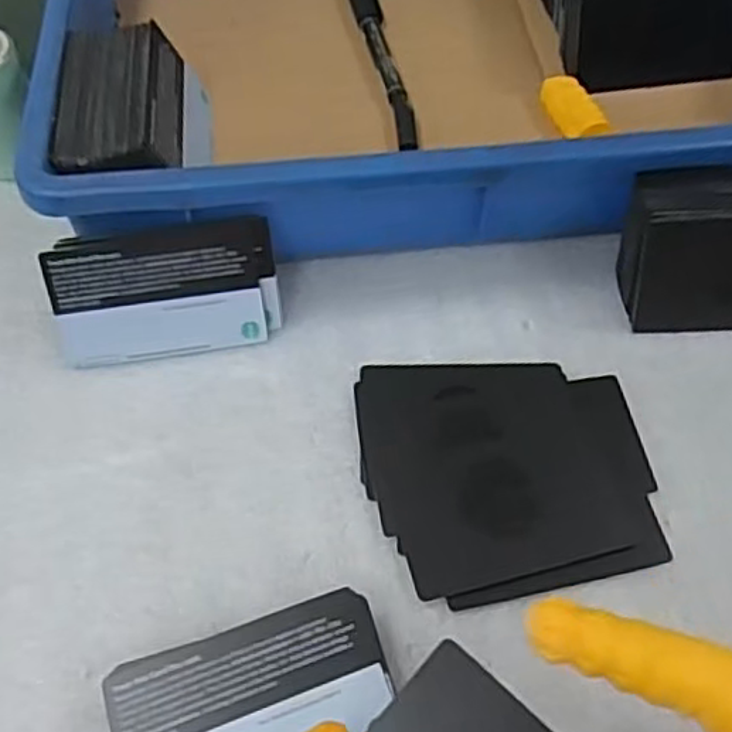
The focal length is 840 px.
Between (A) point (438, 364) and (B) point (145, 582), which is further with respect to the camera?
(A) point (438, 364)

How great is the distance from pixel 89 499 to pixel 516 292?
0.660 feet

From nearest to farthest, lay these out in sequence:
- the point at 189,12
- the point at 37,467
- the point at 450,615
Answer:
the point at 450,615, the point at 37,467, the point at 189,12

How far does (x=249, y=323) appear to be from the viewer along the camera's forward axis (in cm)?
36.0

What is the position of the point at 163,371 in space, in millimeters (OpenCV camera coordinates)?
(-86, 2, 357)

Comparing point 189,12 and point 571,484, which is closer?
point 571,484

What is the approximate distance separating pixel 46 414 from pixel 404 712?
0.206 meters

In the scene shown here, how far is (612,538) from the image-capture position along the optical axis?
1.035 feet

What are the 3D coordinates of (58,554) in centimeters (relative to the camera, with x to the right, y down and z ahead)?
(-11.5, 7.1, 31.6)

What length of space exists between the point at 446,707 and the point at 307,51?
1.142 feet

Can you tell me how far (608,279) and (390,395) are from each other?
11.7 cm

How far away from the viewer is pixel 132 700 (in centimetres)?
26.8

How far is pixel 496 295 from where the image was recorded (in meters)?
0.377

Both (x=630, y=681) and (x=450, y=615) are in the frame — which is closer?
(x=630, y=681)

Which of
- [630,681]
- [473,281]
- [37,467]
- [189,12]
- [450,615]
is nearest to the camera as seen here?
[630,681]

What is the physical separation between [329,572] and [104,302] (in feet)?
0.471

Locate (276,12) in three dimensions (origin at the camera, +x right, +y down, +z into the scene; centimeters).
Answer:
(-5.0, -19.8, 46.5)

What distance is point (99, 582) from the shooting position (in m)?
0.311

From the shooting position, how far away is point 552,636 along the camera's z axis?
0.696 ft

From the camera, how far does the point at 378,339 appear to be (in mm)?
363

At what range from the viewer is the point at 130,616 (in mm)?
304

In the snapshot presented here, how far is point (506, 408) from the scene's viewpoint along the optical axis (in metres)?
0.345
